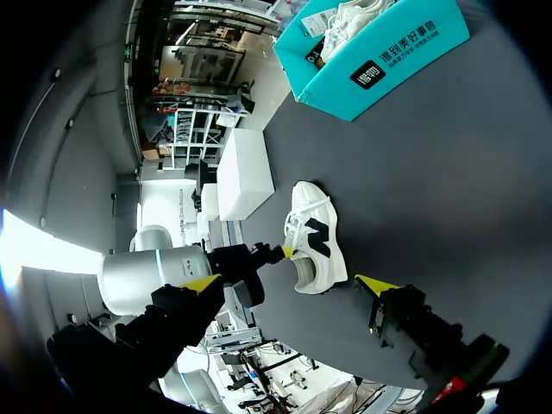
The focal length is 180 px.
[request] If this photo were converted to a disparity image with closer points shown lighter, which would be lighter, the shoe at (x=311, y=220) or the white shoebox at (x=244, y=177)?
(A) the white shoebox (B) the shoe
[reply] (B)
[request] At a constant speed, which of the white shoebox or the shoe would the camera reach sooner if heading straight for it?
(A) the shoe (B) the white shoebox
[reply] (A)
